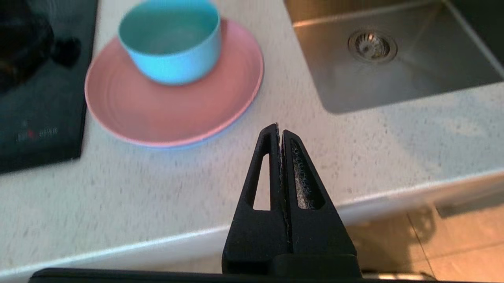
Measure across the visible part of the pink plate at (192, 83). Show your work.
Physical size ≈ 19.2 cm
Edges: (86, 100), (263, 72)
Size in the image = sqrt((263 - 86)^2 + (100 - 72)^2) = 179 px
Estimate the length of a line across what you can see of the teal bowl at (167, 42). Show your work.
Physical size ≈ 11.0 cm
Edges: (121, 42), (219, 42)
Size in the image = 219 - 121 = 98 px
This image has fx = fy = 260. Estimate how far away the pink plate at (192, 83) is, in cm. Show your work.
Distance from the camera = focal length * physical size / size in the image = 260 * 19.2 / 179 = 27.9 cm
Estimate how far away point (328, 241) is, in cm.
7.6
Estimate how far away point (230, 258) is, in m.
0.072
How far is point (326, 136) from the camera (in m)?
0.273
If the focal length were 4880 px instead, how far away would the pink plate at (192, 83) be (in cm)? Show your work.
Distance from the camera = focal length * physical size / size in the image = 4880 * 19.2 / 179 = 523.4 cm
